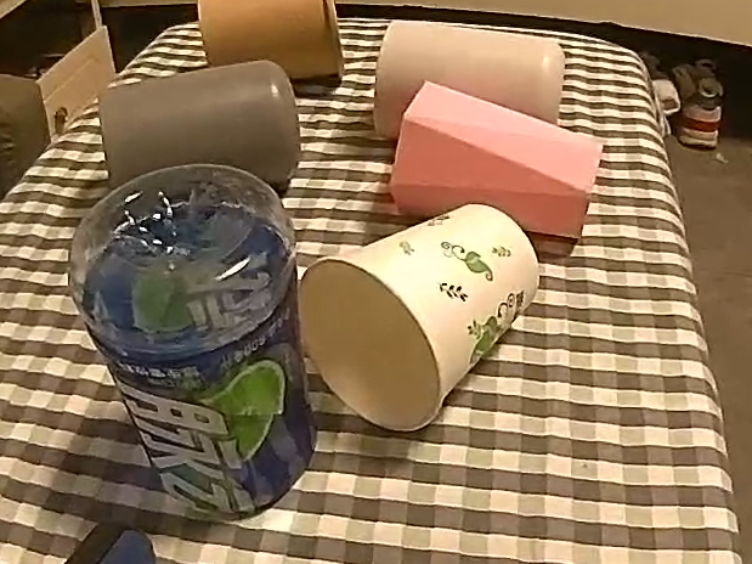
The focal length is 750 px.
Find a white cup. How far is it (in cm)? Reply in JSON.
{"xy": [400, 312], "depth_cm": 25.4}
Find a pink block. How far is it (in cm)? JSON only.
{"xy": [461, 147], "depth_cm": 35.1}
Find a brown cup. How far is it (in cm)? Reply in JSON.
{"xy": [278, 16], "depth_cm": 44.2}
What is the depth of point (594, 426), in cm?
29.8
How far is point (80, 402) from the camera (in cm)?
29.1
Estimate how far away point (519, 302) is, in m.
0.31
